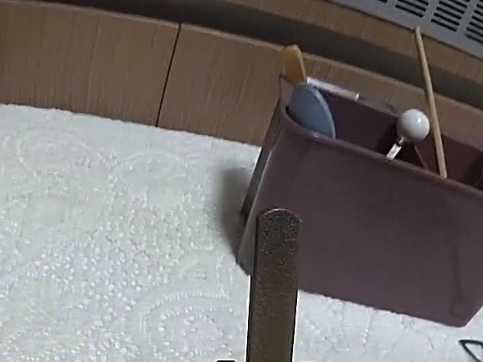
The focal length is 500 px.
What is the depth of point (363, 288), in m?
0.311
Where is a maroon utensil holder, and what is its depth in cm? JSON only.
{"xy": [392, 236], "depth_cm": 28.4}
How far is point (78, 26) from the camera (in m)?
0.356
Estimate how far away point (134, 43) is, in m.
0.375
